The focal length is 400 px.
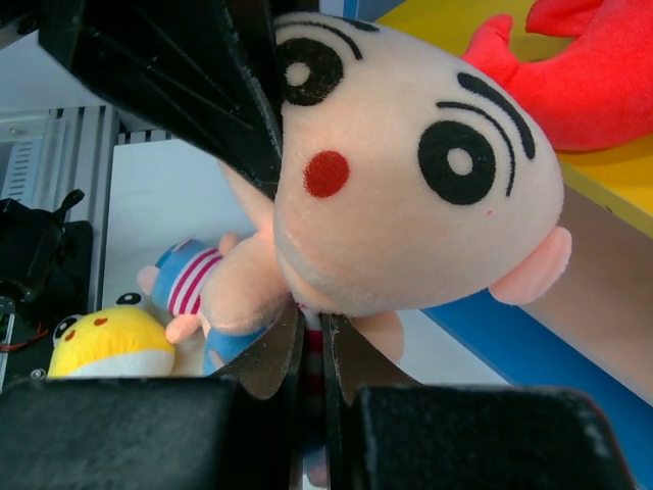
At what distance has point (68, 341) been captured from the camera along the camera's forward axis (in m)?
0.35

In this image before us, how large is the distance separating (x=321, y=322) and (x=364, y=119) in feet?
0.18

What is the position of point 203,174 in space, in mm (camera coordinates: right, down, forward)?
(-169, -102, 548)

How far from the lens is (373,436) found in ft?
0.10

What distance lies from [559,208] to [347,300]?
0.235 feet

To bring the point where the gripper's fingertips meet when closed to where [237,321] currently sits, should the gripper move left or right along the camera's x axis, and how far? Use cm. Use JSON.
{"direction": "left", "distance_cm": 2.6}

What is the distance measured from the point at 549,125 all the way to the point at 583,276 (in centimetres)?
19.2

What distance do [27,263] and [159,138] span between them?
0.30 meters

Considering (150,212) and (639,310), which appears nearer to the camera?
(639,310)

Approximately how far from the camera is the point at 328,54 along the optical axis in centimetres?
10.2

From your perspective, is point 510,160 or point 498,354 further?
point 498,354

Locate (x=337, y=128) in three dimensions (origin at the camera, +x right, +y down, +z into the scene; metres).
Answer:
(0.003, -0.030, 0.099)

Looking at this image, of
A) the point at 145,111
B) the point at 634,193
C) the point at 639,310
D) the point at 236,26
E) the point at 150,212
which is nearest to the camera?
the point at 236,26

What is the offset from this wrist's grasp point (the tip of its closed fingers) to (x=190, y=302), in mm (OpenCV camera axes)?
(-131, 34, 247)

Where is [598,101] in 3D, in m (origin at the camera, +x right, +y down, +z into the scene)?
(0.129, -0.070, 0.188)

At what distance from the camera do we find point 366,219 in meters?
0.10

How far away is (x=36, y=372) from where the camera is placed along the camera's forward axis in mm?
398

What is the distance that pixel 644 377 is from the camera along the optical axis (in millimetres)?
296

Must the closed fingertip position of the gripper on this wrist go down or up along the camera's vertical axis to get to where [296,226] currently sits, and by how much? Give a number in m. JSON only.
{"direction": "up", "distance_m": 0.026}

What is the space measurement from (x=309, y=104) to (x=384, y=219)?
35mm

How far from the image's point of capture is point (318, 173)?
10.1 cm

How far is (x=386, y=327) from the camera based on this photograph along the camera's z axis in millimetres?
125

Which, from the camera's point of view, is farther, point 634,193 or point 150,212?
point 150,212

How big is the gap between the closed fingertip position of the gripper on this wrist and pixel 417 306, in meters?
0.04

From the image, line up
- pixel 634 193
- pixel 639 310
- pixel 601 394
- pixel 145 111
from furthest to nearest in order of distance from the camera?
pixel 601 394 > pixel 639 310 > pixel 634 193 > pixel 145 111

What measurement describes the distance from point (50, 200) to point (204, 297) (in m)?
0.49

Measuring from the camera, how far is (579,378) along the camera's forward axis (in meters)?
0.43
